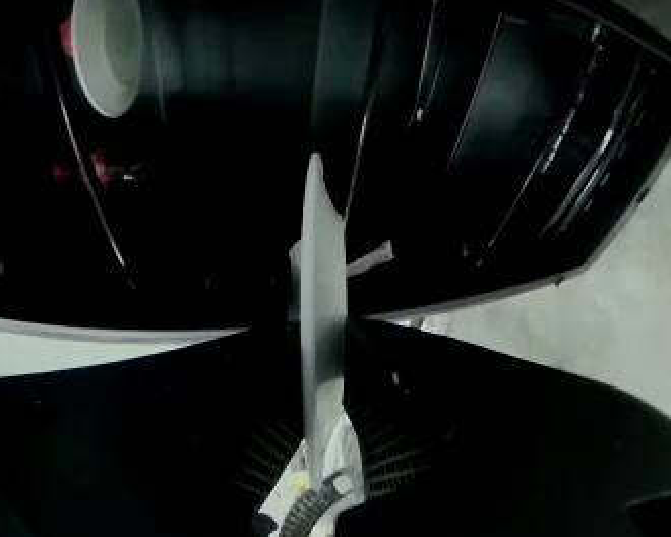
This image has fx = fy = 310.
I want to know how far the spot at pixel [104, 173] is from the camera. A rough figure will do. 33 centimeters.
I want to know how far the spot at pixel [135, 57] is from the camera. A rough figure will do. 22 centimeters.
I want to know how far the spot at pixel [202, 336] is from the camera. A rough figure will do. 30 centimeters.
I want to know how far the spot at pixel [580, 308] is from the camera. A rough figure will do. 49 centimeters.
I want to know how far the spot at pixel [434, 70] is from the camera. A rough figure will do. 40 centimeters.
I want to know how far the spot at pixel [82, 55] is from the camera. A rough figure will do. 16 centimeters.
